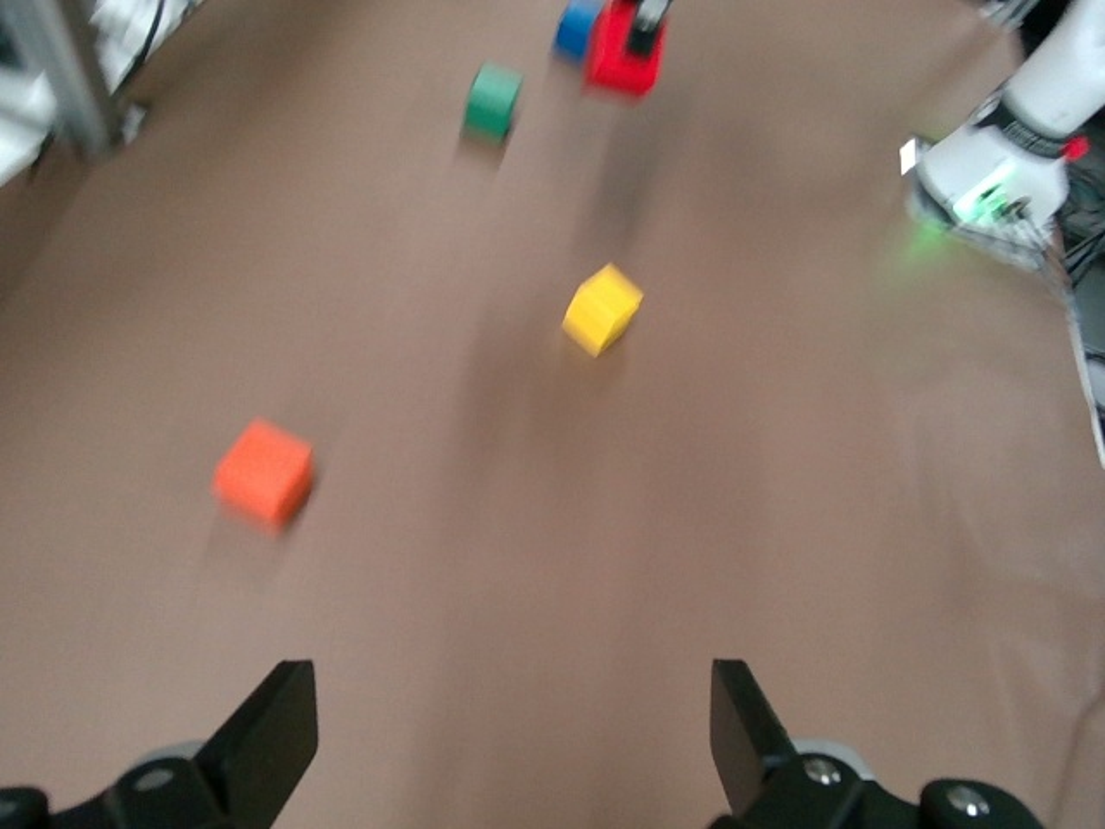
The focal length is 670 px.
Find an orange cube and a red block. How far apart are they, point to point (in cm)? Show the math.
Orange cube: at (263, 475), depth: about 49.0 cm
Red block: at (612, 68), depth: about 55.2 cm
Offset in the image plane: about 42.3 cm
Depth offset = 55.2 - 49.0 = 6.2 cm
Distance = sqrt(offset in the image plane^2 + depth offset^2) = sqrt(42.3^2 + 6.2^2) = 42.8 cm
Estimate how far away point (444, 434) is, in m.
0.60
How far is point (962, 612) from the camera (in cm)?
66.6
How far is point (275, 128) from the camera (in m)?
0.71
